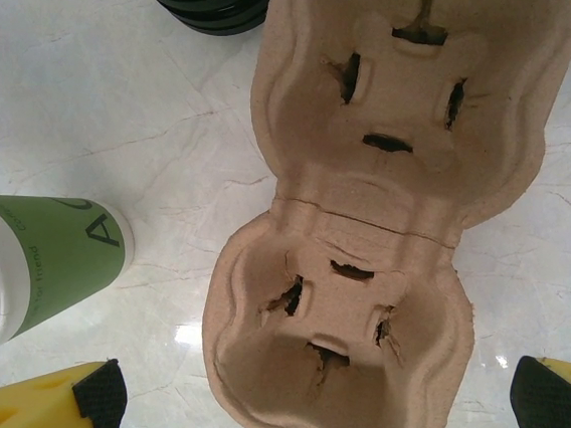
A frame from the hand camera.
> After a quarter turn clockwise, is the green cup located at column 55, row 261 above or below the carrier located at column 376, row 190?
Above.
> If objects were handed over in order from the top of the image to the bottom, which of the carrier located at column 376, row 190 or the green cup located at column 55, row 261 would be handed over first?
The carrier.
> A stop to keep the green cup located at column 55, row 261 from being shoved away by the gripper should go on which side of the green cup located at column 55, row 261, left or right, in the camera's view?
Left.
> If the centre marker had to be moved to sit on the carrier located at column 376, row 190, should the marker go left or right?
Right.
